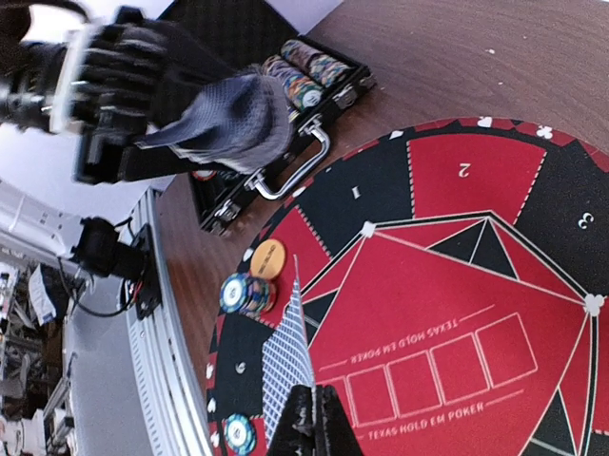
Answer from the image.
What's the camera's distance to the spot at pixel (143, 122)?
8.9 cm.

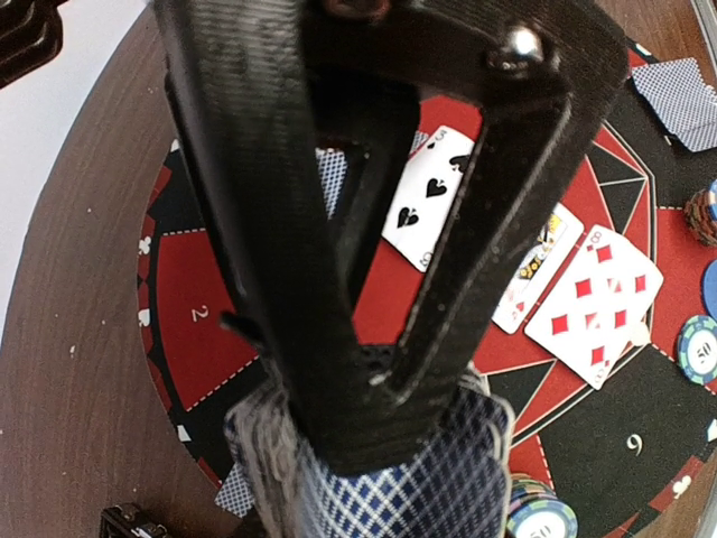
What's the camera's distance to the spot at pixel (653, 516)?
15.9 cm.

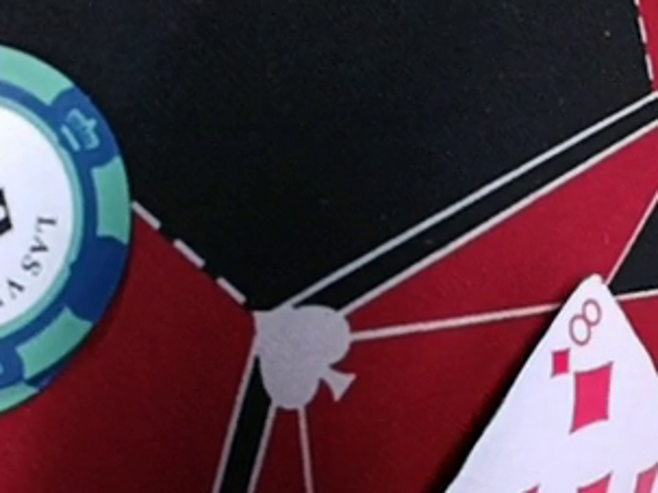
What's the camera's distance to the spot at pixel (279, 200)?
10.0 cm.

